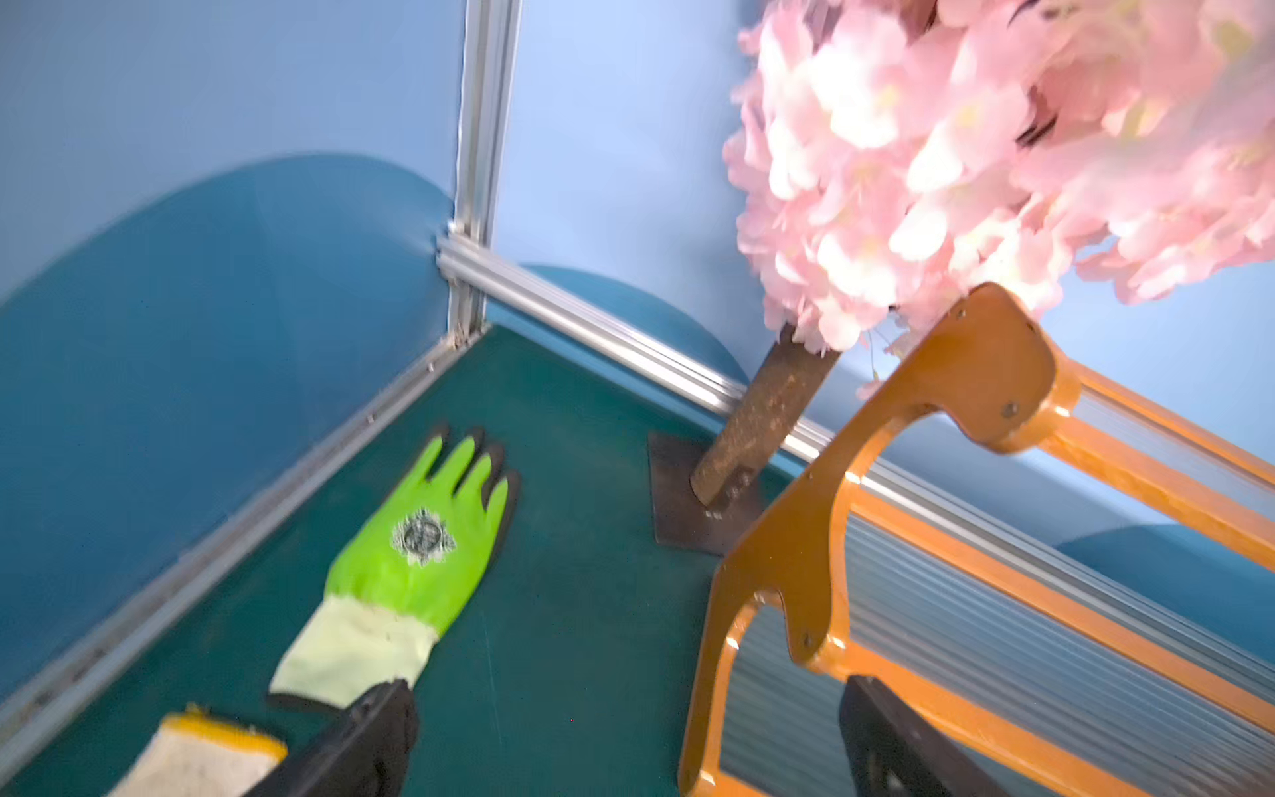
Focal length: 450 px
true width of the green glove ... 8.8 centimetres
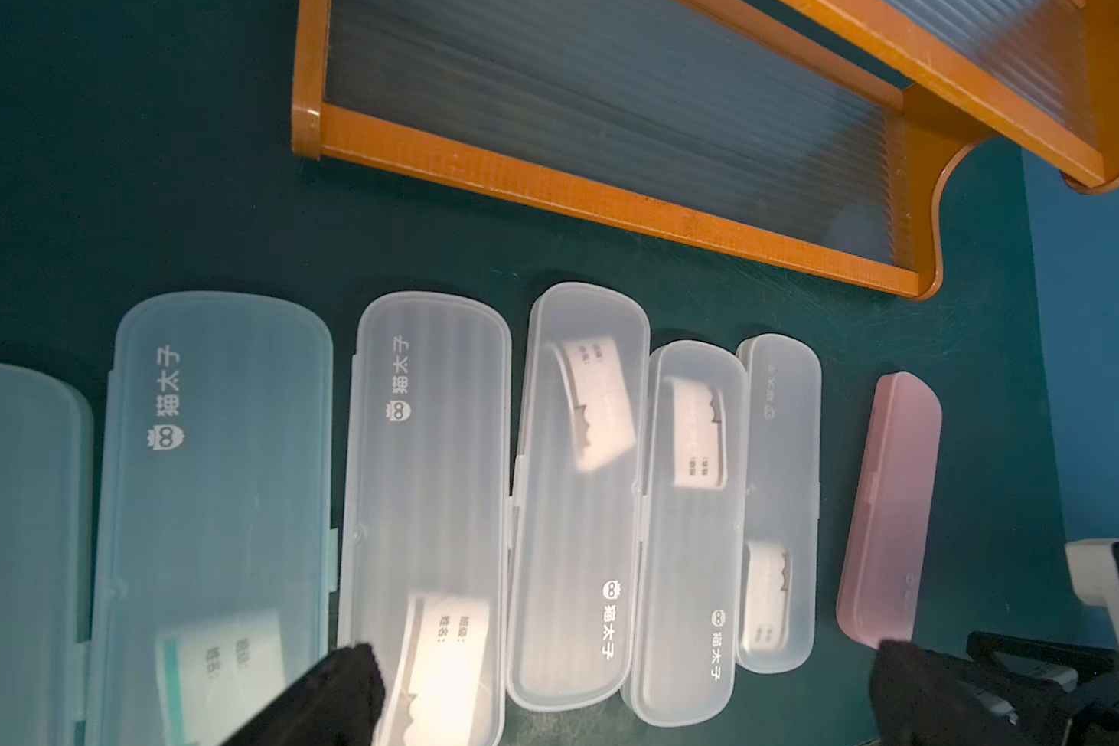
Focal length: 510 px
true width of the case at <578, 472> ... 7.3 centimetres
